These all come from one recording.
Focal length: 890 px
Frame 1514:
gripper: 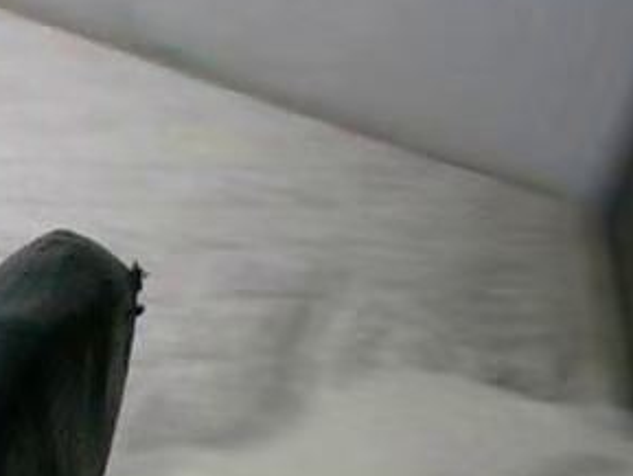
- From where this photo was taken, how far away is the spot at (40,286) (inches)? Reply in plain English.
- In this image, the depth of the spot at (40,286) is roughly 3 inches.
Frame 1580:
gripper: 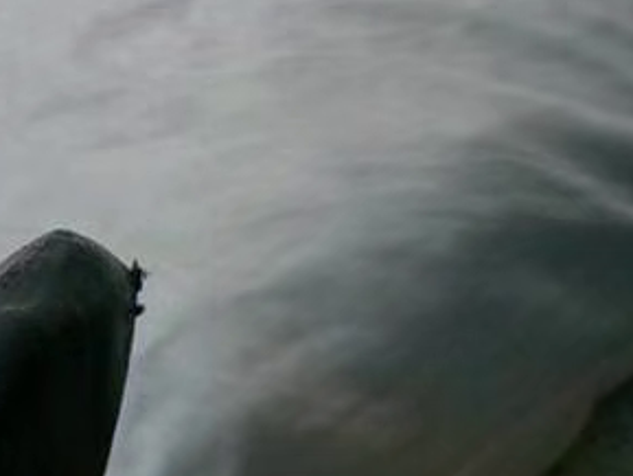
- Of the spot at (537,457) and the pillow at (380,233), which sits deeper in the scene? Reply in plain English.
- Of the spot at (537,457) and the pillow at (380,233), the more distant from the viewpoint is the spot at (537,457).
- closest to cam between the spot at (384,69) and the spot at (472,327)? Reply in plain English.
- For the spot at (384,69) versus the spot at (472,327), closer to the camera is the spot at (472,327).
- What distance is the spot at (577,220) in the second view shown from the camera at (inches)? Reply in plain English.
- Along the camera's viewing axis, the spot at (577,220) in the second view shown is 10 inches out.
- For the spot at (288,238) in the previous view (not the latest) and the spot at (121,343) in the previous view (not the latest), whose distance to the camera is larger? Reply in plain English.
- Between the spot at (121,343) in the previous view (not the latest) and the spot at (288,238) in the previous view (not the latest), the one that lies farther from the camera is the spot at (288,238) in the previous view (not the latest).
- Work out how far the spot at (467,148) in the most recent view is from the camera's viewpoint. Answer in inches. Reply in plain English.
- The spot at (467,148) in the most recent view lies at roughly 10 inches from the camera.
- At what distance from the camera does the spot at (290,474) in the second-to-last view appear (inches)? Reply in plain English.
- The spot at (290,474) in the second-to-last view is at a depth of 18 inches.
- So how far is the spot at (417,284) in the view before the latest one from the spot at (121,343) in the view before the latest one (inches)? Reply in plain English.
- The distance from the spot at (417,284) in the view before the latest one to the spot at (121,343) in the view before the latest one is 36 inches.
